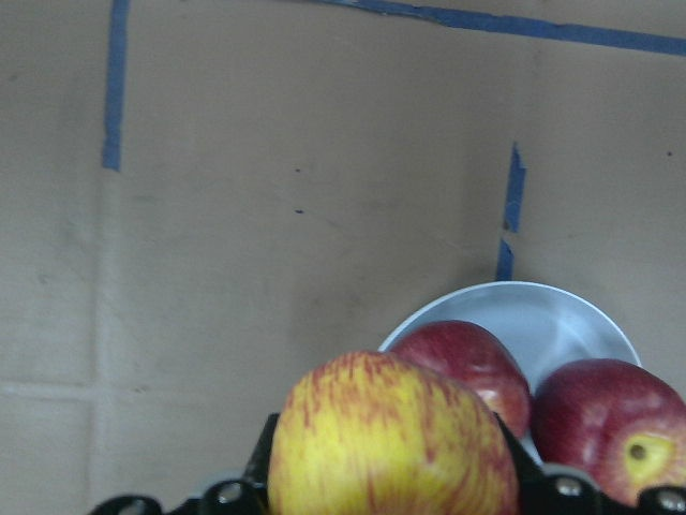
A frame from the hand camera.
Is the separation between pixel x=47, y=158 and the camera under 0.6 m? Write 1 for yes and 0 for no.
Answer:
1
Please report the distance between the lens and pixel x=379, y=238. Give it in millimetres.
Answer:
295
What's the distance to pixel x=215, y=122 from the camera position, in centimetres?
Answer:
28.1
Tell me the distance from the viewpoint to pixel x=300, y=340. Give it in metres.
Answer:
0.300
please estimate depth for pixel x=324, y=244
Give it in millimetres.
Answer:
294
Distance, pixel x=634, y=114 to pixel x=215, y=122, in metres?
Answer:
0.246
